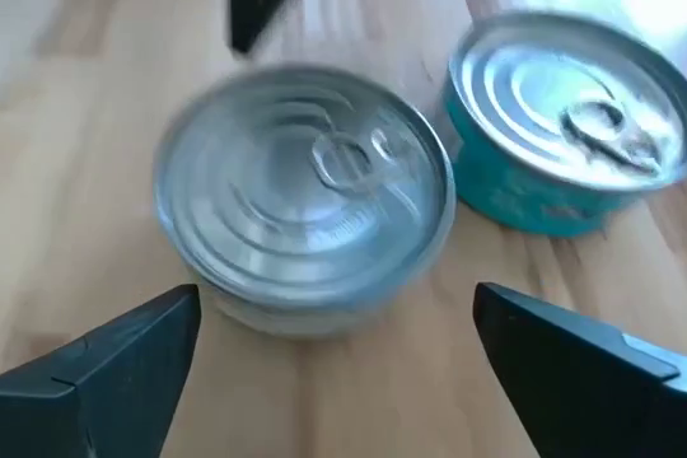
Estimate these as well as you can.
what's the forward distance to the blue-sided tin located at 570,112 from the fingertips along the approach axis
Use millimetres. 47 millimetres
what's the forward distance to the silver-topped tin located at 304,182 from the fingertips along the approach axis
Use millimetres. 21 millimetres
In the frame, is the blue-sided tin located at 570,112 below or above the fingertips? Above
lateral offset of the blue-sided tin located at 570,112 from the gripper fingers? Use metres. 0.079 metres right
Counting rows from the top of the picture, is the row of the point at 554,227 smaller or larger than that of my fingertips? Smaller
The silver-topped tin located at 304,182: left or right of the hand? Left
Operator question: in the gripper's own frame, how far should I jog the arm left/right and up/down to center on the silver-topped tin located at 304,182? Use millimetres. 10 millimetres left and 27 millimetres up
